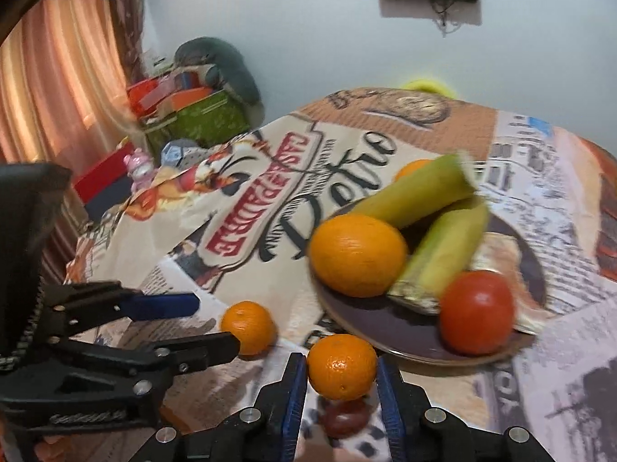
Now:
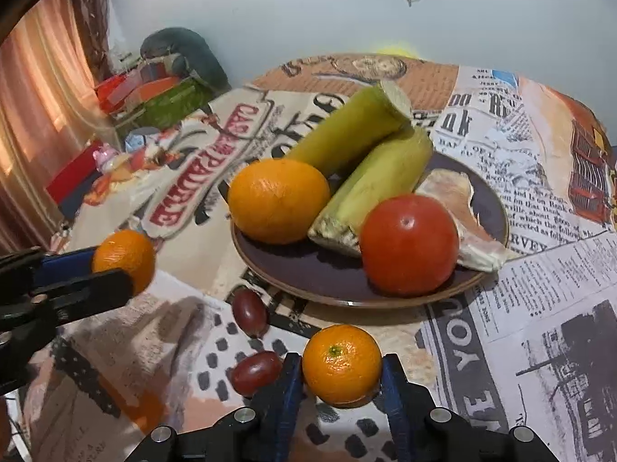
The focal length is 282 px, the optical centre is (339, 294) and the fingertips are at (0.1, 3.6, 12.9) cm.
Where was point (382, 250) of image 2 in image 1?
[460, 319]
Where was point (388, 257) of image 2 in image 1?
[466, 326]
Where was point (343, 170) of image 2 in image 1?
[412, 227]
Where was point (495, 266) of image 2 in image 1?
[539, 330]
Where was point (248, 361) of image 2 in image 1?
[336, 408]
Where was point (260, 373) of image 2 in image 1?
[352, 421]
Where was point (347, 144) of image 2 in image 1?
[420, 206]
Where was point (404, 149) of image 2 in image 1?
[472, 218]
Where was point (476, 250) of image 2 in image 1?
[525, 317]
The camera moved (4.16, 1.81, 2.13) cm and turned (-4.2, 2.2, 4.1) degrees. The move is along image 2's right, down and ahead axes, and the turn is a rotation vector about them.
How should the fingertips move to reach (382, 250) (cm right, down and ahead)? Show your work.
Same point in image 1: (460, 319)
Lens distortion: too large to triangulate
Depth ≈ 12.0 cm
Right of the camera = (x − centre x) × depth ÷ focal length = (382 − 339) × 12.0 ÷ 282 = 1.8 cm
Down from the camera = (y − centre y) × depth ÷ focal length = (250 − 294) × 12.0 ÷ 282 = -1.9 cm
From the fingertips = (right, down, depth) − fingertips = (1.8, -1.9, 12.0) − (0.1, 3.6, 12.9) = (1.7, -5.5, -0.9) cm
Between the fingers? no
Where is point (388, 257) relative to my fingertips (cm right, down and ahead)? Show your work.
Same point in image 1: (466, 326)
Lens distortion: too large to triangulate
Depth ≈ 12.0 cm
Right of the camera = (x − centre x) × depth ÷ focal length = (388 − 339) × 12.0 ÷ 282 = 2.1 cm
Down from the camera = (y − centre y) × depth ÷ focal length = (257 − 294) × 12.0 ÷ 282 = -1.6 cm
From the fingertips = (right, down, depth) − fingertips = (2.1, -1.6, 12.0) − (0.1, 3.6, 12.9) = (2.0, -5.2, -0.9) cm
Between the fingers? no
